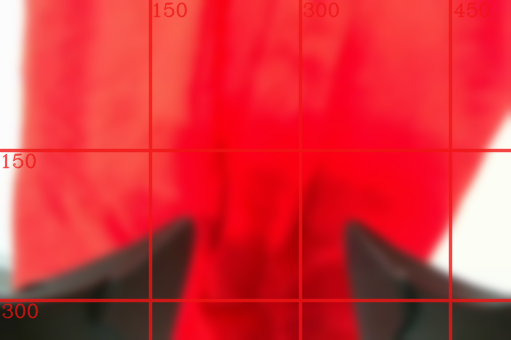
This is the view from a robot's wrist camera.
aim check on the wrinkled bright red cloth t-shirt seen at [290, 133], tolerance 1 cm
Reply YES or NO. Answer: NO
